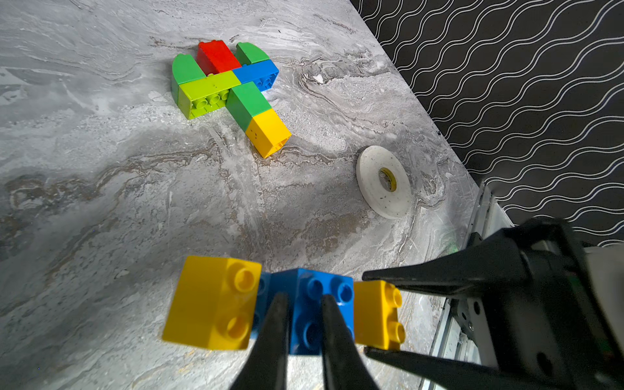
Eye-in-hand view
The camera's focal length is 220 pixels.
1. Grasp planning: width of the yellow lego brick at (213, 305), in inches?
approximately 1.4 inches
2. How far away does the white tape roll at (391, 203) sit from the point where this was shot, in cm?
approximately 34.9 centimetres
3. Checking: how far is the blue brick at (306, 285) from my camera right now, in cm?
approximately 9.6 centimetres
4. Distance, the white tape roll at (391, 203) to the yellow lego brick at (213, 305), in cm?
approximately 31.3 centimetres
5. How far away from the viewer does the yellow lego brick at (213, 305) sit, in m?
approximately 0.089 metres
